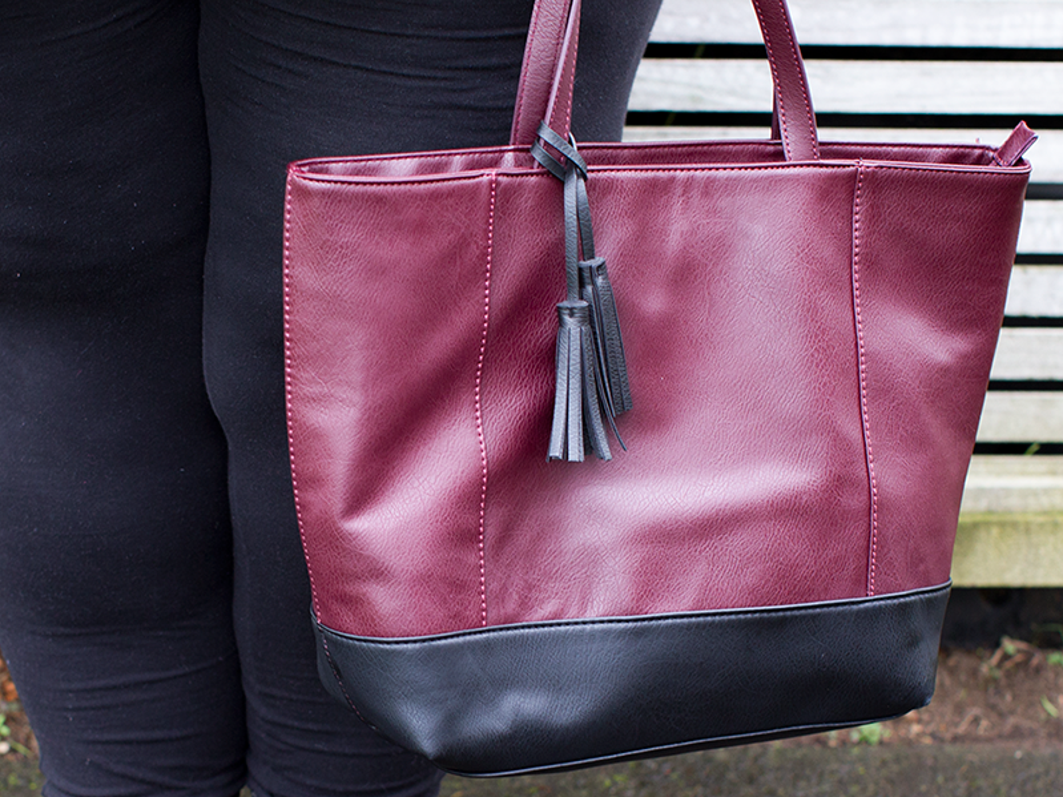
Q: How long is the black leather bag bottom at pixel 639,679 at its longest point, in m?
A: 0.31 meters
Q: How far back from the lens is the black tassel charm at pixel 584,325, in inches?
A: 35 inches
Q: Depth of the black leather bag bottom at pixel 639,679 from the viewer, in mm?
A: 943 millimeters
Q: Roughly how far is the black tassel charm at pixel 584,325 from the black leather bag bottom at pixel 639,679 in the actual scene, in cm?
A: 19 centimeters
